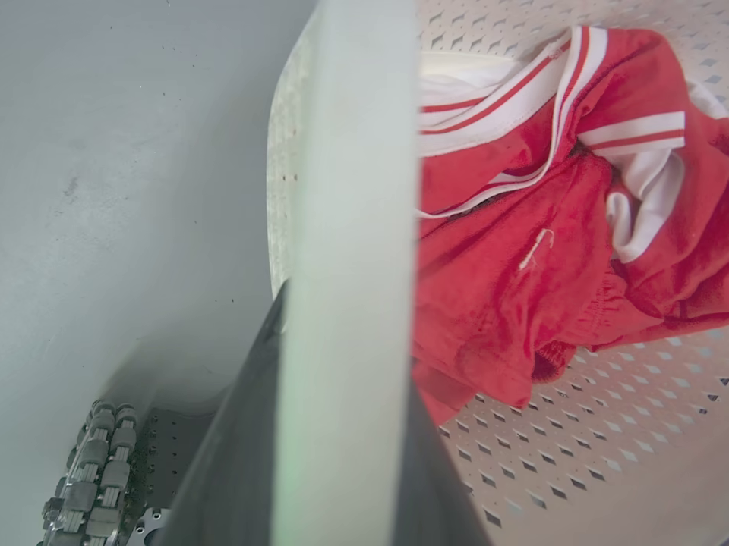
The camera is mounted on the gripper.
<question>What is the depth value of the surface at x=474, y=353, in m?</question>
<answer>approximately 0.235 meters</answer>
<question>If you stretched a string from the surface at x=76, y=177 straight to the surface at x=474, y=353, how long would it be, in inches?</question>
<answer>approximately 11.6 inches</answer>
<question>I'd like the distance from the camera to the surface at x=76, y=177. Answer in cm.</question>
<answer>approximately 24.4 centimeters</answer>
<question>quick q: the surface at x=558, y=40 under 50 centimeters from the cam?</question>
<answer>yes</answer>
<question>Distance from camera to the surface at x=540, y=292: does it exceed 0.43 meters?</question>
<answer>no</answer>
